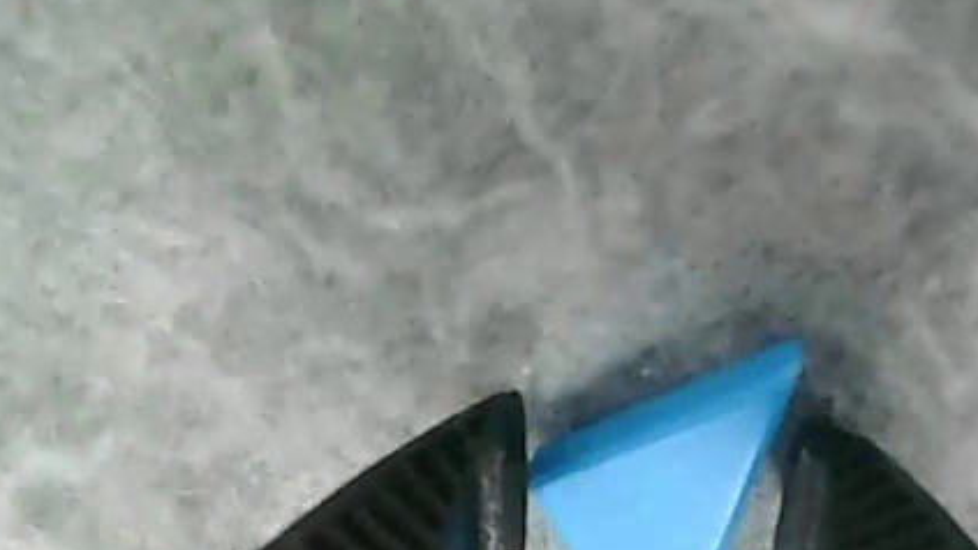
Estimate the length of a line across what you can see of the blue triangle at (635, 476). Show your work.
True size ≈ 2.2 cm
Edges: (553, 441), (735, 519)
Size in the image = √((735 − 553)² + (519 − 441)²) = 198 px
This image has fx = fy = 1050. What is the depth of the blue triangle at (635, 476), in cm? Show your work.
Distance from the camera = focal length × true size ÷ size in the image = 1050 × 2.2 ÷ 198 = 11.7 cm
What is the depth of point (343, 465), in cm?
13.0
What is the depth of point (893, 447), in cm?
11.8
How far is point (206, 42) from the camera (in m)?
0.11
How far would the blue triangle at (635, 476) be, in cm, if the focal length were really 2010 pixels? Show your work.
Distance from the camera = focal length × true size ÷ size in the image = 2010 × 2.2 ÷ 198 = 22.3 cm
